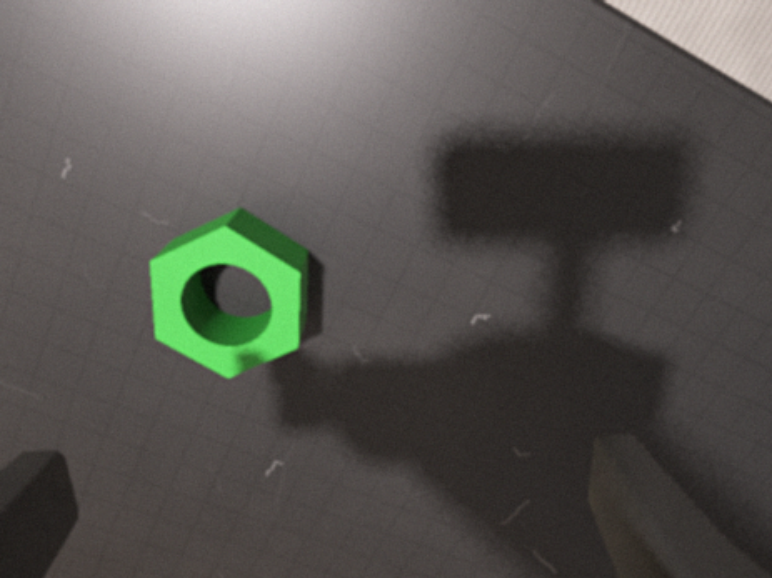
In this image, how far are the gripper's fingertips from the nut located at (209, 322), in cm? Measured from the fingertips, the nut located at (209, 322) is 9.5 cm away.
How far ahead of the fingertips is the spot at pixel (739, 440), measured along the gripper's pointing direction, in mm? The fingertips would come level with the spot at pixel (739, 440) after a forward move of 95 mm.
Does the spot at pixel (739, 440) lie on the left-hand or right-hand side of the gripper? From the hand's current position, the spot at pixel (739, 440) is to the right.
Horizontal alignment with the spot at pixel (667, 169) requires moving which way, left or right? The side of the gripper that the spot at pixel (667, 169) is on is the right.
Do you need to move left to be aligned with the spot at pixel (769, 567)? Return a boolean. false
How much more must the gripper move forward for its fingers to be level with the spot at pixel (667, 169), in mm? In the gripper's forward direction, the gap from the tips to the spot at pixel (667, 169) measures 94 mm.
